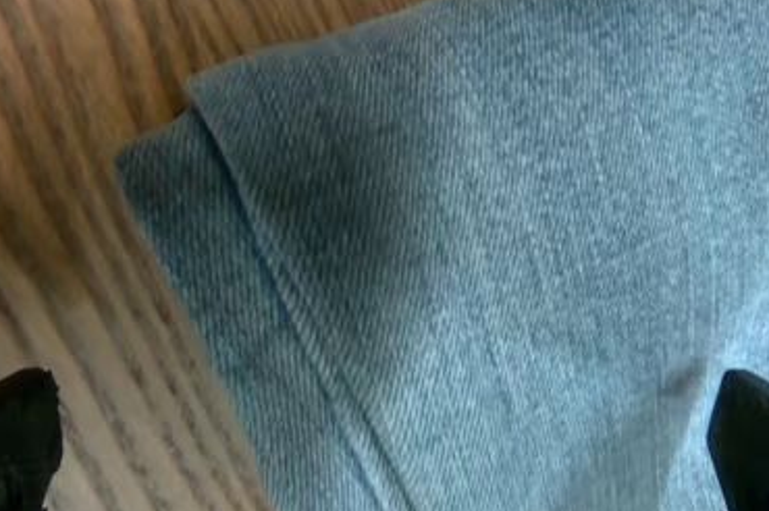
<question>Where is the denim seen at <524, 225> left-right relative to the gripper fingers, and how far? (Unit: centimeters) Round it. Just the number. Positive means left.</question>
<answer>-2</answer>
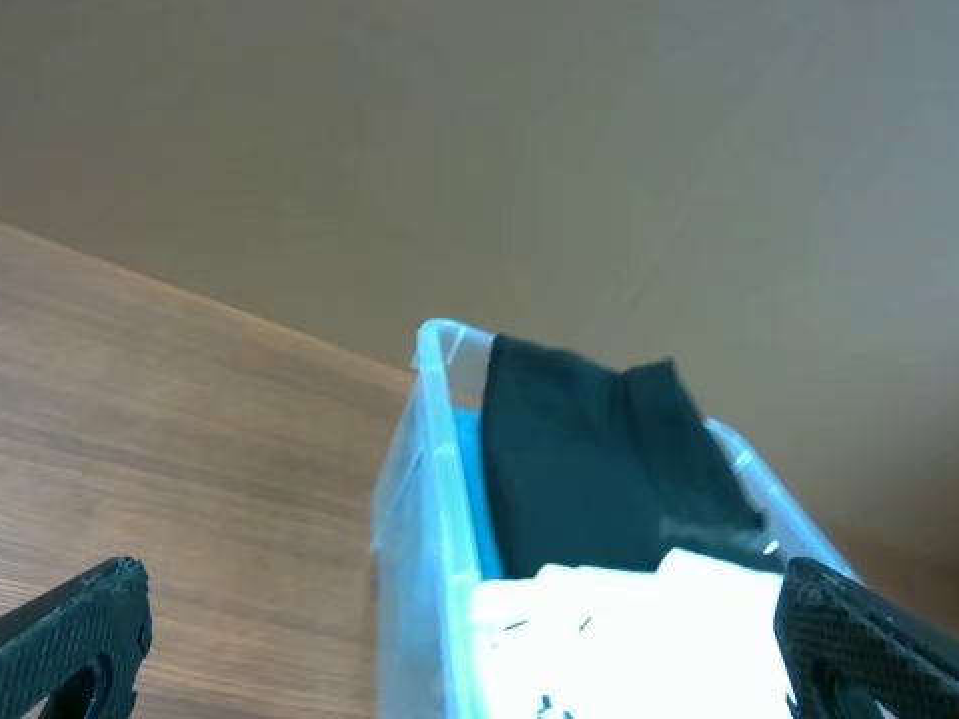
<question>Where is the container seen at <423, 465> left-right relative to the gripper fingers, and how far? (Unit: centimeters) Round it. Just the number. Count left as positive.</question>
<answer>2</answer>
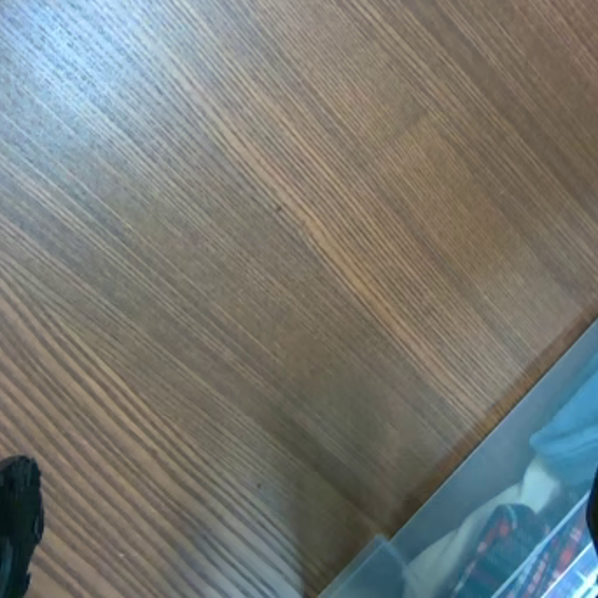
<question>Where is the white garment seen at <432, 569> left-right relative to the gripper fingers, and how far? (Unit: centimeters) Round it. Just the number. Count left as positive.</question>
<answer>-6</answer>
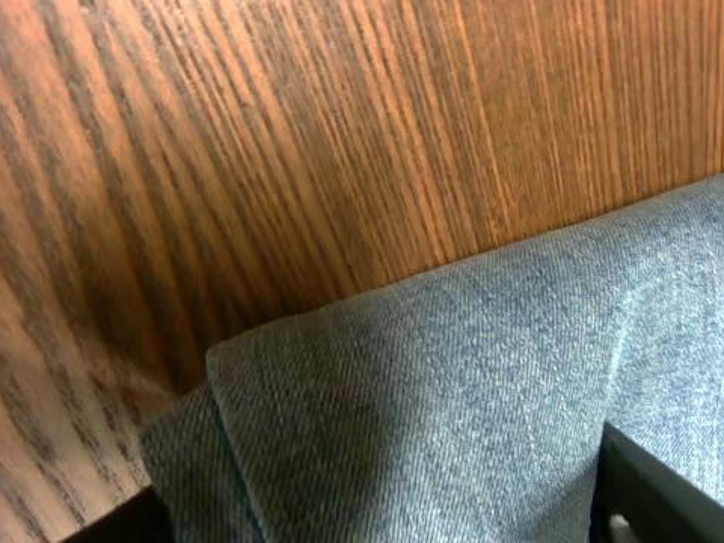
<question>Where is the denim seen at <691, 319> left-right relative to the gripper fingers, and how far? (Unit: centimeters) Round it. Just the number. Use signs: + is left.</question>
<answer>-6</answer>
